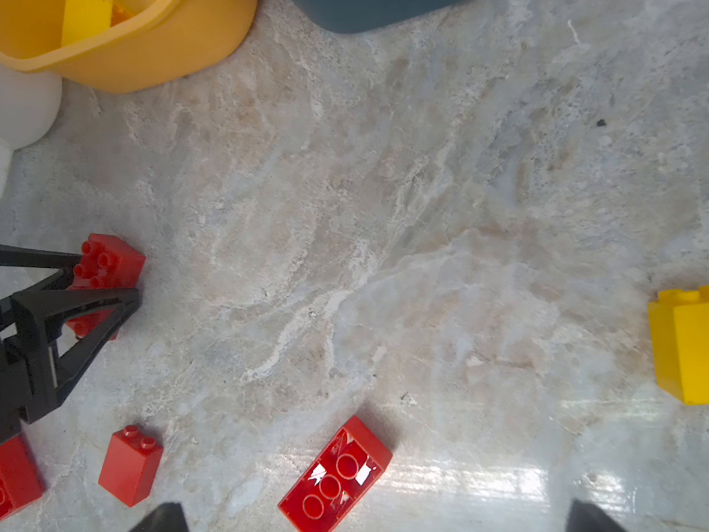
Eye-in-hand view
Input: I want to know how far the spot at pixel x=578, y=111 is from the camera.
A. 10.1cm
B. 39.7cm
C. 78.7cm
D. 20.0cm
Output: D
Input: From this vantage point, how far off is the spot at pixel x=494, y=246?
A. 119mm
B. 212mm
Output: B
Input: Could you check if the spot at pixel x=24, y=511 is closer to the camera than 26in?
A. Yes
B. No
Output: A
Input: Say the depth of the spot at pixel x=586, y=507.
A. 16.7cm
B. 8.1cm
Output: B
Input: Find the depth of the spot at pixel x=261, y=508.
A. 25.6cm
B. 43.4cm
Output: A
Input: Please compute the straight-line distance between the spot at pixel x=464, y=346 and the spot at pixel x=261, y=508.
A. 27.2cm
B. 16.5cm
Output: B
